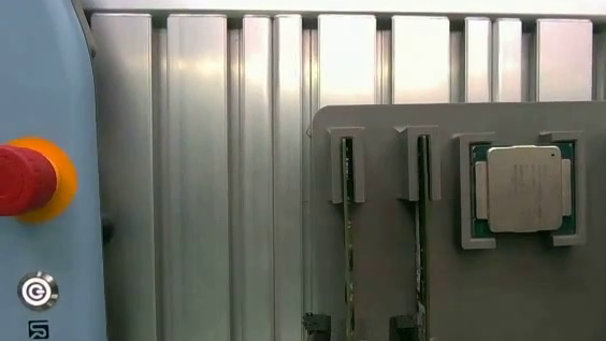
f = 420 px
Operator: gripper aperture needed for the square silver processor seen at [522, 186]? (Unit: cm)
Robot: around 3.8 centimetres
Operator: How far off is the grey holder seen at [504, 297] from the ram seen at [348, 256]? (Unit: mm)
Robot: around 90 millimetres
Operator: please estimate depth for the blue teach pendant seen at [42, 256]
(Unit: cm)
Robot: around 18.7 centimetres
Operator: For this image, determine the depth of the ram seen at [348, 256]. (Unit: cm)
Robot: around 20.2 centimetres
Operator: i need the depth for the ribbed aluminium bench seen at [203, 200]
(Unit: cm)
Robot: around 22.7 centimetres
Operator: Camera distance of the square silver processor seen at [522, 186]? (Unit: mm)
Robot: around 210 millimetres
